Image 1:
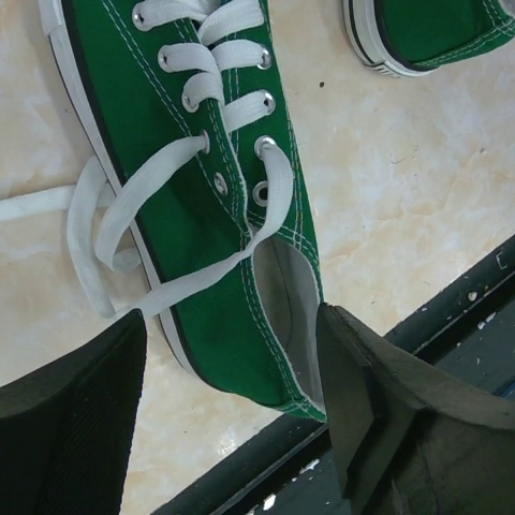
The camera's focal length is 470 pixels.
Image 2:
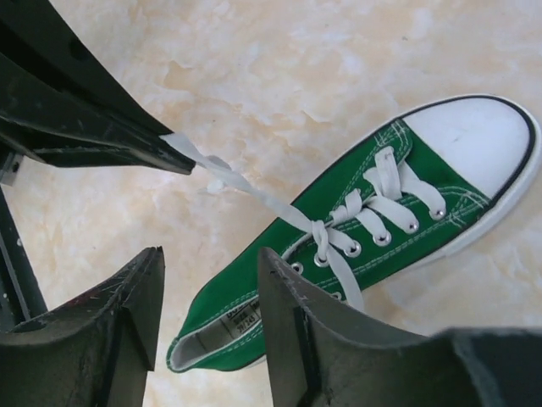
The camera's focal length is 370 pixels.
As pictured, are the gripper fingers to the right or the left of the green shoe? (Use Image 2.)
left
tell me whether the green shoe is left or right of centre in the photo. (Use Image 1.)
left
